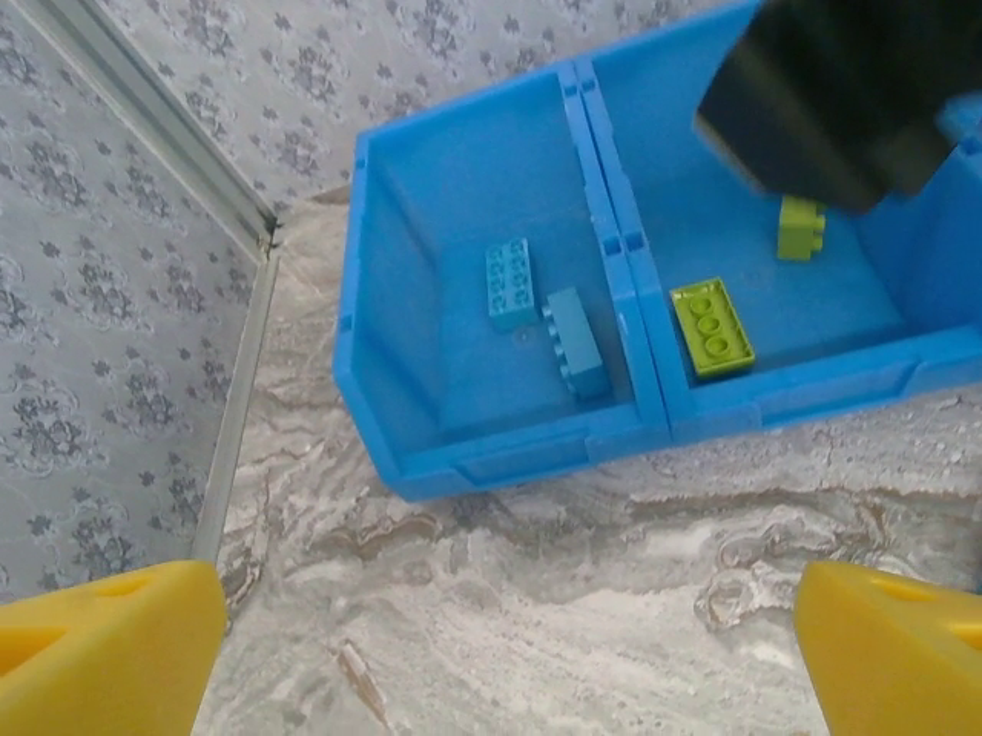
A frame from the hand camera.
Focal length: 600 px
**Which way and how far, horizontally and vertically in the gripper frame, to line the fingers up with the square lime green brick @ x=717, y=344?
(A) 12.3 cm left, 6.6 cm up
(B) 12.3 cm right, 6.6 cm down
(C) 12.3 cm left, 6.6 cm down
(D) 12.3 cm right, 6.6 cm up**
(B) 12.3 cm right, 6.6 cm down

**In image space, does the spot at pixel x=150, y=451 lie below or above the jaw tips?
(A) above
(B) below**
(A) above

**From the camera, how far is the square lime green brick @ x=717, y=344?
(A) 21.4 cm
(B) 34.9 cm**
(B) 34.9 cm

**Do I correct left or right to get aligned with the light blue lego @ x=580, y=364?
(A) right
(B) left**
(A) right

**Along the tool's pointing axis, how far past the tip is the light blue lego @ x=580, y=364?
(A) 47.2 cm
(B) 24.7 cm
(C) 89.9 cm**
(B) 24.7 cm

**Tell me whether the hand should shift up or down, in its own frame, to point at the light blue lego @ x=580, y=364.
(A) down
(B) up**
(A) down

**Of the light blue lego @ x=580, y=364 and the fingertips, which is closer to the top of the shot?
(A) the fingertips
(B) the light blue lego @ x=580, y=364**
(B) the light blue lego @ x=580, y=364

